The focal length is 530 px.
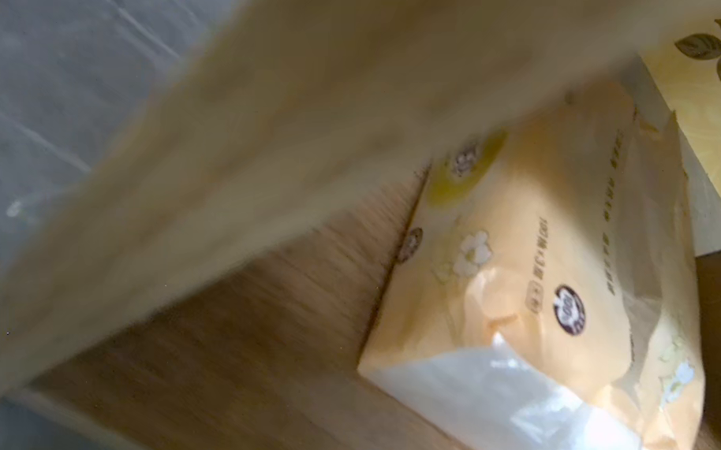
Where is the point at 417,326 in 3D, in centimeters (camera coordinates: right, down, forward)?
(1.5, 2.3, 13.0)

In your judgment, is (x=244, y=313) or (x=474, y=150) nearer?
(x=244, y=313)

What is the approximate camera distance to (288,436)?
0.427ft

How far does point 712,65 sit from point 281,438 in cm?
48.0

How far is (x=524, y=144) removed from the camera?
14.2 centimetres

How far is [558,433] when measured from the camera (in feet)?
0.404

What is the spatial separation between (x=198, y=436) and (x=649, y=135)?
163mm

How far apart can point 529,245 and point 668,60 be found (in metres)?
0.425

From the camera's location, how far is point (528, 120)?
147 mm

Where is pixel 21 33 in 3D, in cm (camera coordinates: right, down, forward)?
(-7.2, -4.1, 14.3)

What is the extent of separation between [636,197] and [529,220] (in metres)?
0.055

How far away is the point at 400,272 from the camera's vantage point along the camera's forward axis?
150 mm

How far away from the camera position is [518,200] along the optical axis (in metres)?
0.130

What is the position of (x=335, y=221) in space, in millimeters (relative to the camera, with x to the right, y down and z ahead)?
(-5, -1, 152)

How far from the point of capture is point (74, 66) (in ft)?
0.483

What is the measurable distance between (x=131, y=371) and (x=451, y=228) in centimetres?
7.3

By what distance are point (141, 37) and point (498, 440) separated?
0.136m

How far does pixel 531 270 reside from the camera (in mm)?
120

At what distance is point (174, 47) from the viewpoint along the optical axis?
0.535 ft
